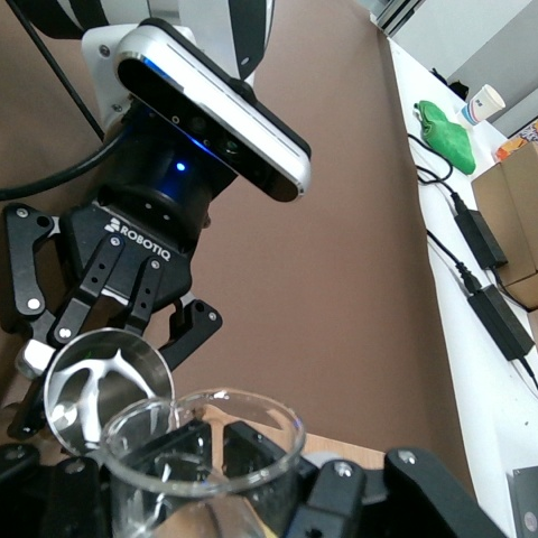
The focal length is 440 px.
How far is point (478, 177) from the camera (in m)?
0.893
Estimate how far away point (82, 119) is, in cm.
38.8
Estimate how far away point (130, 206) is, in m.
0.218
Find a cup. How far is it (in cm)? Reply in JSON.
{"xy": [202, 464], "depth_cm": 12.5}
